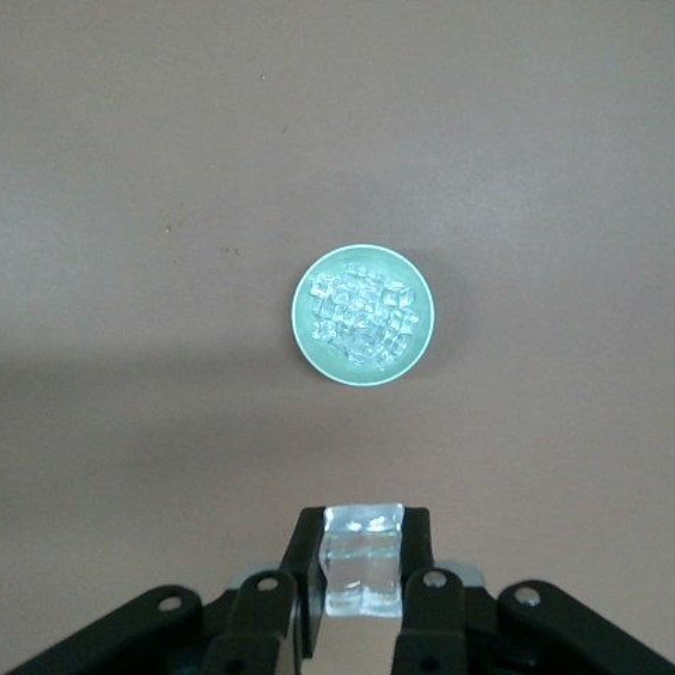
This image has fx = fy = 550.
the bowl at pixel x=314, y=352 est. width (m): 0.138
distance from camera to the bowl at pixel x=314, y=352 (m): 0.532
